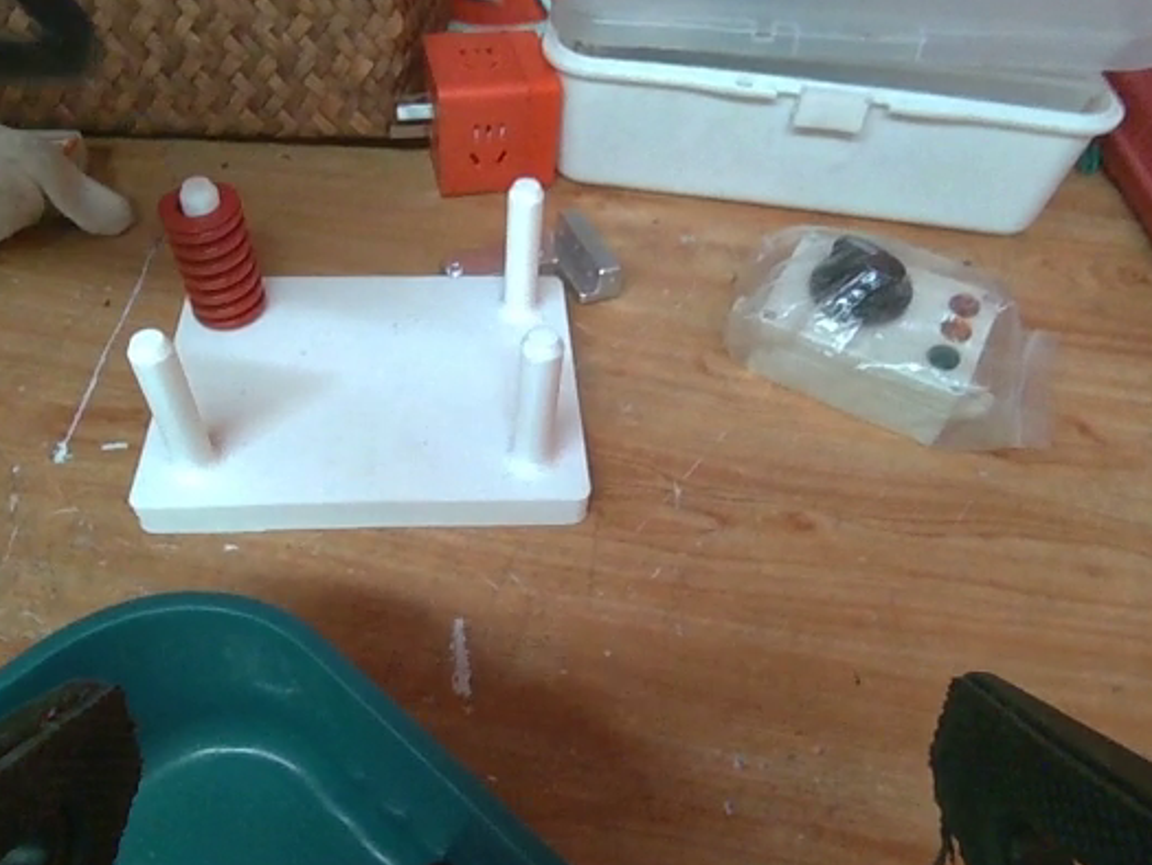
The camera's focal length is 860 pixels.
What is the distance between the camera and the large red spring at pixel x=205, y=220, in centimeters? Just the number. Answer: 30.8
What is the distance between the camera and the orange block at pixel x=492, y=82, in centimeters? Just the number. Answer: 39.4
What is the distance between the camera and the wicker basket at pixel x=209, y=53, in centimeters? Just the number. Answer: 40.9
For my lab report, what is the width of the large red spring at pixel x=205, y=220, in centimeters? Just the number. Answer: 2.8
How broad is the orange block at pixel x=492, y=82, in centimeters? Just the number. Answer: 6.0
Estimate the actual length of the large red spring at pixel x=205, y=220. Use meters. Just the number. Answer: 0.061
